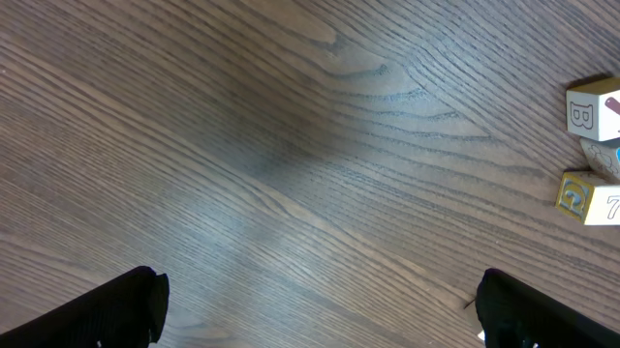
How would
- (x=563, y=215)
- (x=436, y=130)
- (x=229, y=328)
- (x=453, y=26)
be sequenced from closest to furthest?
(x=453, y=26) → (x=436, y=130) → (x=563, y=215) → (x=229, y=328)

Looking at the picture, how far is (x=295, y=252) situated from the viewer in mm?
272

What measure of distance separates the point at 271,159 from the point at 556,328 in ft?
0.659

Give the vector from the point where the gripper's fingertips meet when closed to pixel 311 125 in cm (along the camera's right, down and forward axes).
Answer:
(0.1, -7.0, 13.6)

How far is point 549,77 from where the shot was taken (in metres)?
0.213

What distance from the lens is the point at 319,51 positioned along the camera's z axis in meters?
0.213

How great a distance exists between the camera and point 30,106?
0.236 metres

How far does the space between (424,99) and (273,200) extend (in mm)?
137

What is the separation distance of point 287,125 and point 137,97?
4.42 inches

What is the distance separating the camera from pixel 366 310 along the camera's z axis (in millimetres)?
292

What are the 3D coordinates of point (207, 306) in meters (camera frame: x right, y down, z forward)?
(-0.099, 0.126, 0.299)

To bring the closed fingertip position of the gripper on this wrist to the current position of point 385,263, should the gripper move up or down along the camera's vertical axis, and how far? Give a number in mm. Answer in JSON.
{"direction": "down", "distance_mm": 43}

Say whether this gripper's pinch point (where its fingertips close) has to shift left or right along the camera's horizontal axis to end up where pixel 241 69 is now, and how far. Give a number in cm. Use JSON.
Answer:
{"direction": "left", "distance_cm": 4.8}

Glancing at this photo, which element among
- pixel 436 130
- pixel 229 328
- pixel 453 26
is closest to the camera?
pixel 453 26

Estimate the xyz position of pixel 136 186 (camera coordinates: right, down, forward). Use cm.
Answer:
(-14.3, 0.9, 25.6)

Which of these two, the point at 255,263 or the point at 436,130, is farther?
the point at 255,263

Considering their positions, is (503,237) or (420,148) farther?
(503,237)

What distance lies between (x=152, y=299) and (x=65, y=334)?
1.21 inches

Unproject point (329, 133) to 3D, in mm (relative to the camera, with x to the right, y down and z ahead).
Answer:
(14, -30, 233)

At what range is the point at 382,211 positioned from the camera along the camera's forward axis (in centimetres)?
25.4

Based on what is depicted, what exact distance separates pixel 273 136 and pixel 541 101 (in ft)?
0.629

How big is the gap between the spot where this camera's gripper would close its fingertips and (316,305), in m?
0.216

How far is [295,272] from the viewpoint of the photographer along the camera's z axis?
0.279 m

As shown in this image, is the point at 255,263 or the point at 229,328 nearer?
the point at 255,263

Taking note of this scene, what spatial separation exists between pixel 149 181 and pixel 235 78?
11.1 centimetres

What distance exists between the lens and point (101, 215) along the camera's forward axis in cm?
26.8

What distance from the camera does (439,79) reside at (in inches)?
8.53
